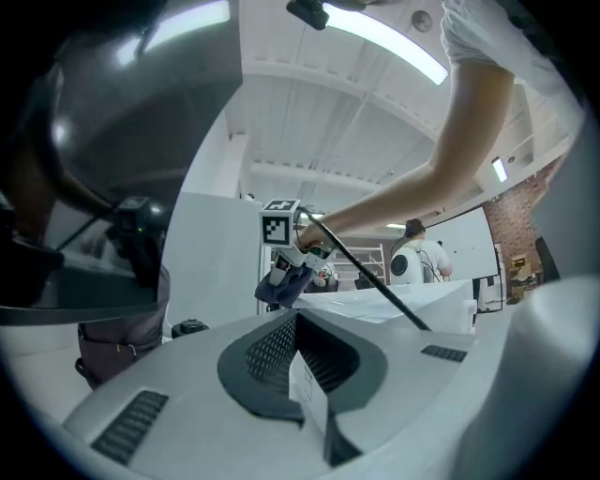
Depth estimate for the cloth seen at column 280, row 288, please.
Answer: 0.306 meters
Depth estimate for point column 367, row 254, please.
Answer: 4.100 meters
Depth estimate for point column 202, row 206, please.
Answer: 0.667 meters
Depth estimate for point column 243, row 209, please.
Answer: 0.754 meters
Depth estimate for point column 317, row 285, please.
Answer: 1.811 meters
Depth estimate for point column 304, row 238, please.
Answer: 0.273 meters
